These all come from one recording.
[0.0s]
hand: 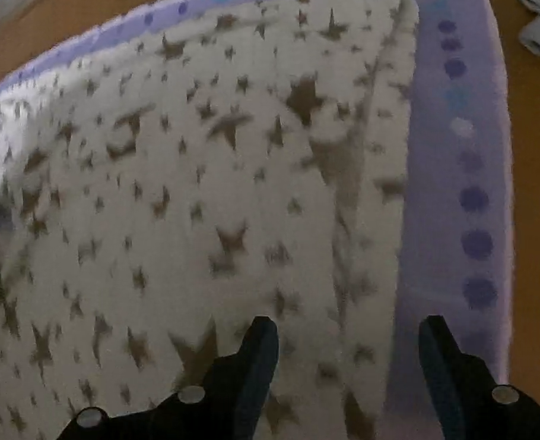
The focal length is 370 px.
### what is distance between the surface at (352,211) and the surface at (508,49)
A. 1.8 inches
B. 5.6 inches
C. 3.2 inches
B. 5.6 inches

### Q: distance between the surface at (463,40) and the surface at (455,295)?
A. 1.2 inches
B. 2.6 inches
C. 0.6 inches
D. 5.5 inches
D. 5.5 inches

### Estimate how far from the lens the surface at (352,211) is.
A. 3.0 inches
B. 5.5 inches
B. 5.5 inches

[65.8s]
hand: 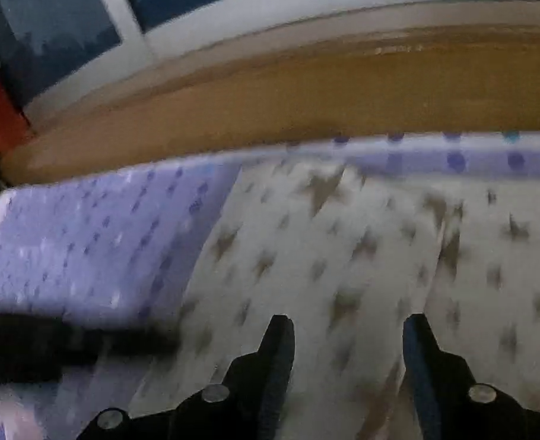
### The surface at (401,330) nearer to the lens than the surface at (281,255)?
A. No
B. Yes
B. Yes

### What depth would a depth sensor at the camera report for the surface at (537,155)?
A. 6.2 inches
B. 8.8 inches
A. 6.2 inches

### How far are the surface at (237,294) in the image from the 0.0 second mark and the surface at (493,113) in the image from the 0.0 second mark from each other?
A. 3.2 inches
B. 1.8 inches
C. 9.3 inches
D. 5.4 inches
D. 5.4 inches

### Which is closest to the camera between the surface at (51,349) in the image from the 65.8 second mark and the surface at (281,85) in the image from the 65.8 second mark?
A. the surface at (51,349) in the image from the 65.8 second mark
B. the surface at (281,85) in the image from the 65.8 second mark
A. the surface at (51,349) in the image from the 65.8 second mark

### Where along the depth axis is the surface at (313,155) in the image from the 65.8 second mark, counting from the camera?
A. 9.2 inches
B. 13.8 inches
A. 9.2 inches

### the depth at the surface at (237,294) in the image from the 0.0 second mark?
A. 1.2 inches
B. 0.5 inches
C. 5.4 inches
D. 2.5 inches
C. 5.4 inches

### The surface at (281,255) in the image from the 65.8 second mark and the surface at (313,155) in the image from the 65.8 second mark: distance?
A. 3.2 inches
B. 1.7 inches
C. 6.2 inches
A. 3.2 inches

